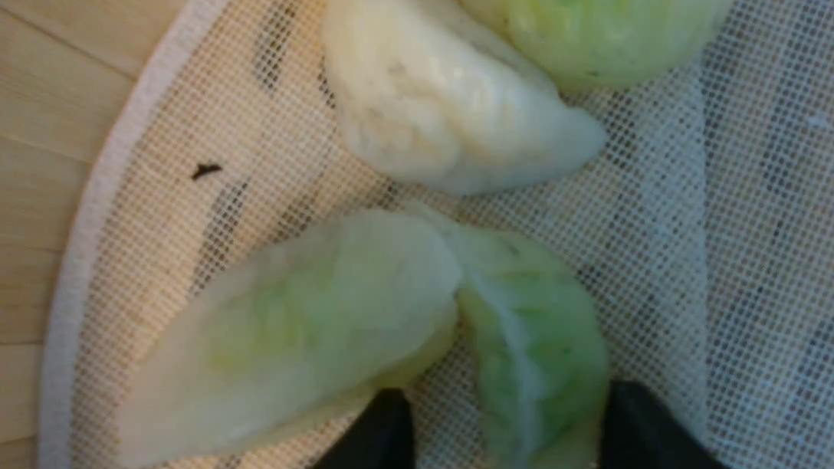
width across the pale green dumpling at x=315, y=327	28 millimetres
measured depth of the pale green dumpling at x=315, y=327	100 millimetres
